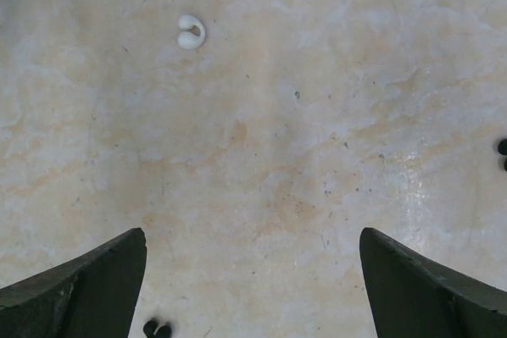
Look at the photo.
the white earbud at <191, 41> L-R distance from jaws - Left: 0.05 m
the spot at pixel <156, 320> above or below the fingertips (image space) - Below
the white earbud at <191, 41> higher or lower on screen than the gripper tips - Higher
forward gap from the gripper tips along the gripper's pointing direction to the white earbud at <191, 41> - 0.20 m
